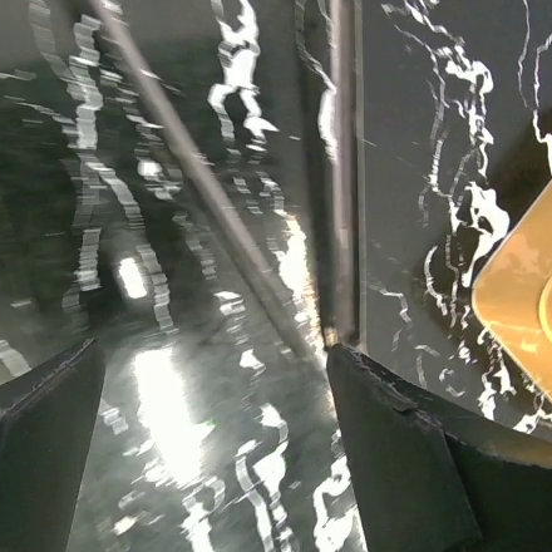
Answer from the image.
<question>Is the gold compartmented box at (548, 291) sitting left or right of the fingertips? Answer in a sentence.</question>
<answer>To grasp the gold compartmented box at (548, 291), the jaws have to slide right.</answer>
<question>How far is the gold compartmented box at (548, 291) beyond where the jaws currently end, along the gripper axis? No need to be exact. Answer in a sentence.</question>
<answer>The approach-axis offset between the TCP and the gold compartmented box at (548, 291) is 7 centimetres.</answer>
